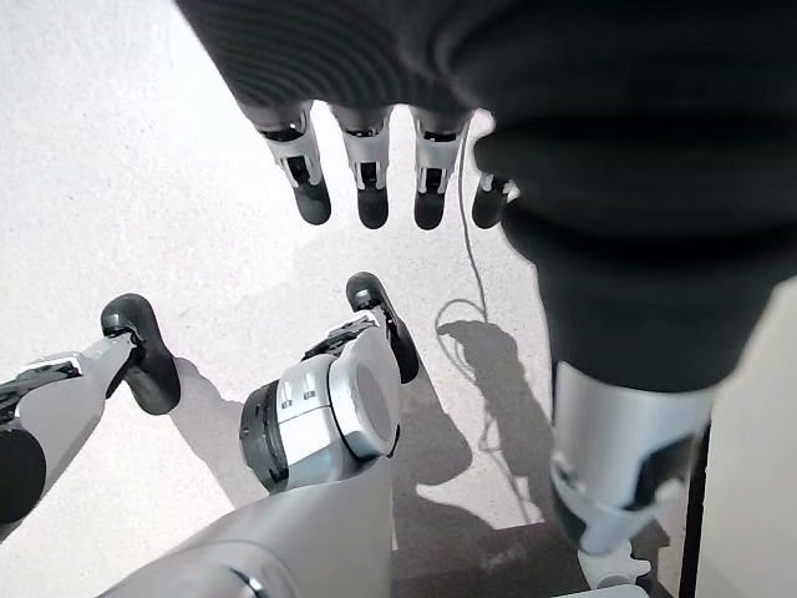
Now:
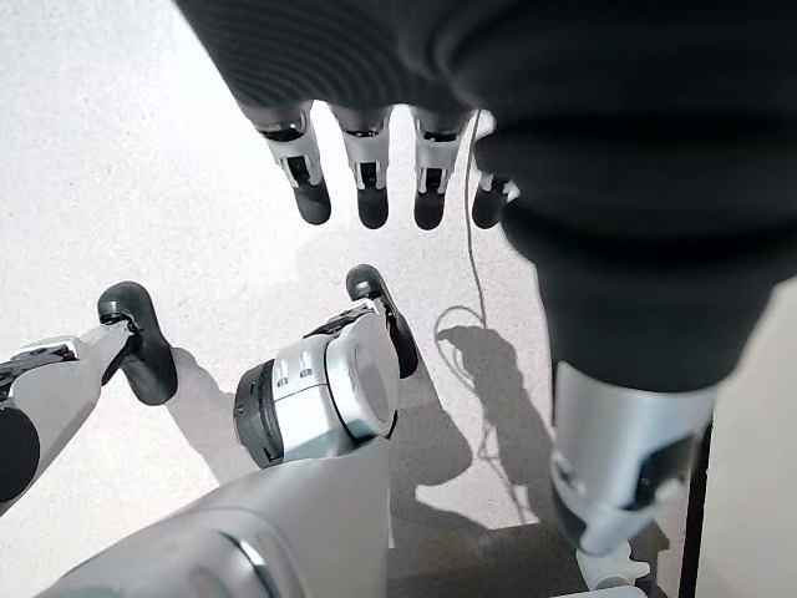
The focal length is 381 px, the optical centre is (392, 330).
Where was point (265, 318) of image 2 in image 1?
[266, 326]
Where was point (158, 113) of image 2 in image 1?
[156, 127]
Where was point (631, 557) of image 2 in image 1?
[632, 555]
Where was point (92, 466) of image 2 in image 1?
[98, 476]
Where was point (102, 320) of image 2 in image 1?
[105, 333]
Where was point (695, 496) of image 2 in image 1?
[695, 494]
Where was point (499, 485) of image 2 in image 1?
[501, 482]
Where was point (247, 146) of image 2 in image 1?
[247, 155]
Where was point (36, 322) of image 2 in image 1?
[40, 335]
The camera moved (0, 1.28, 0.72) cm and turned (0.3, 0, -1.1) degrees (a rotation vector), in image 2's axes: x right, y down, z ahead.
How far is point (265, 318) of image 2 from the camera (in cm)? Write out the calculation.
In image 1: (266, 326)
Lens distortion: small
Corrected for the turn = (266, 326) rotated by (-0.3, 0, 1.1) degrees = (266, 326)
Disparity in y = 326 - 318 = 8 px, too small to triangulate
Depth by eye ≈ 60.3 cm
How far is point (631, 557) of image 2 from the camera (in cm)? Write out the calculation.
In image 1: (632, 555)
Lens distortion: small
Corrected for the turn = (632, 555) rotated by (-0.3, 0, 1.1) degrees = (628, 562)
Disparity in y = 562 - 557 = 5 px, too small to triangulate
Depth by eye ≈ 65.2 cm
